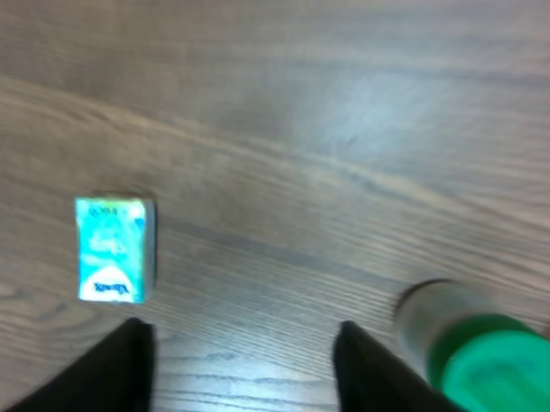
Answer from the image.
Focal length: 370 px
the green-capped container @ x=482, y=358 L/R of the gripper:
right
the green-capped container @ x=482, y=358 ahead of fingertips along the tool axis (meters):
0.065
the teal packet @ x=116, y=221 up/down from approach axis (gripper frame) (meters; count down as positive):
0.046
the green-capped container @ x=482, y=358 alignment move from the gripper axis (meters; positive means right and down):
[0.125, 0.081]
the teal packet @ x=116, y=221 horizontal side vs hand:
left
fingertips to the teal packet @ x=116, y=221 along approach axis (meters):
0.149
